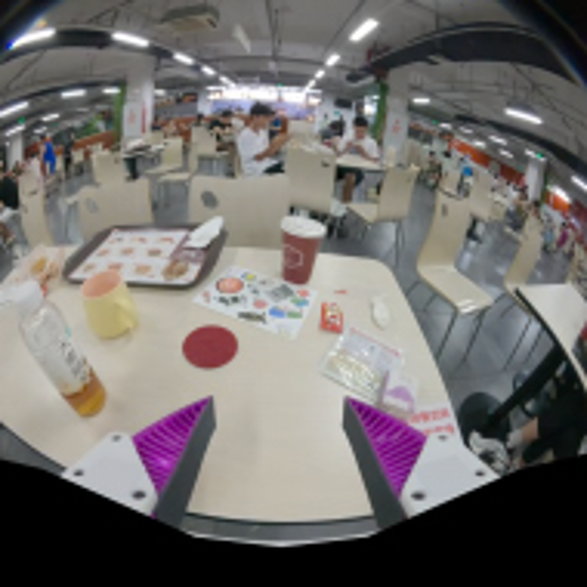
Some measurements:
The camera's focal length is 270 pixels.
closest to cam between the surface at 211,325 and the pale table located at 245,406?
the pale table located at 245,406
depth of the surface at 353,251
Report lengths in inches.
98.5 inches
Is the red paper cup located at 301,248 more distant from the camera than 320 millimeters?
yes
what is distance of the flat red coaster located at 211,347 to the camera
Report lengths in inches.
16.2 inches
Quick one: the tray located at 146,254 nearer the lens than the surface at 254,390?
no
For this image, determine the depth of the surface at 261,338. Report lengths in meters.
0.443 meters
